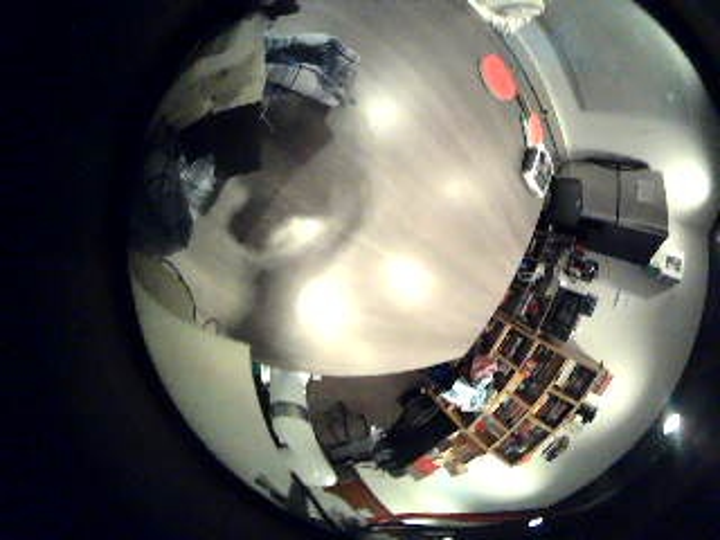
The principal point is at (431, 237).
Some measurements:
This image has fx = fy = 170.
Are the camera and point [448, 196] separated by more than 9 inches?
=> Yep
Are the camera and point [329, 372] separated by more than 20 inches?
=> Nope
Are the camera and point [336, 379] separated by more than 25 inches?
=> Yep
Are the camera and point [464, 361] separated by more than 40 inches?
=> Yep
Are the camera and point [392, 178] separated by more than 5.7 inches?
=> Yep
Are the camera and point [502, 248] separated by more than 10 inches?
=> Yep
